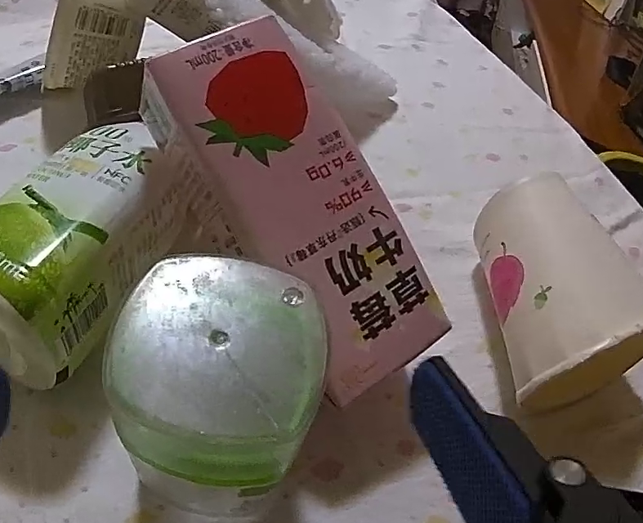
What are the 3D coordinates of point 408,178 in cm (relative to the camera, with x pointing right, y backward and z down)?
(5.0, -27.6, -4.5)

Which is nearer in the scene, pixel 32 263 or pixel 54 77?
pixel 32 263

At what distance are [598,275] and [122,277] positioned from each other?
0.577 ft

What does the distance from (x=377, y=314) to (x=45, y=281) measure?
99mm

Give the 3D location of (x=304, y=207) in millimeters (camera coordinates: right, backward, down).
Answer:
(-5, -148, -16)

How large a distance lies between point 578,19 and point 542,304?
153.4 cm

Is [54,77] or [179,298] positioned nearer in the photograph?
[179,298]

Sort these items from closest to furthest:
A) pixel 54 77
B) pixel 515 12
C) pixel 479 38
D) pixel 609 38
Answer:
pixel 54 77 < pixel 609 38 < pixel 515 12 < pixel 479 38

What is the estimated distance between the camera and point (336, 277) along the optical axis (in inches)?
5.92

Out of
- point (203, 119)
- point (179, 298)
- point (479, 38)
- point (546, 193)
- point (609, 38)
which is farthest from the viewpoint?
point (479, 38)

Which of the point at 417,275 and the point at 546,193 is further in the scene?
the point at 546,193

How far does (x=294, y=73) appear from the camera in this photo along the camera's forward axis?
15.2 cm

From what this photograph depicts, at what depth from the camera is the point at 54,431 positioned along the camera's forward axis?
149 mm

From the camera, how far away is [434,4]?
1.518 ft

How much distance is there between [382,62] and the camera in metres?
0.367

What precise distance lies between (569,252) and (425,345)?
75 mm

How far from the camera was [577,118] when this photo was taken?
2.568ft

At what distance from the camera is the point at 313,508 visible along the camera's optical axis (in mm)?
153

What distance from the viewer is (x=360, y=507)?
0.512 feet

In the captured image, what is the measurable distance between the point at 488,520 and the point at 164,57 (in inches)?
5.63

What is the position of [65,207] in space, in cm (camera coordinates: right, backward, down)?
(-8.1, -14.4, -1.7)

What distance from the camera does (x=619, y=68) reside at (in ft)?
3.118

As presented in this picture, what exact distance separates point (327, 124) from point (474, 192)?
151 mm
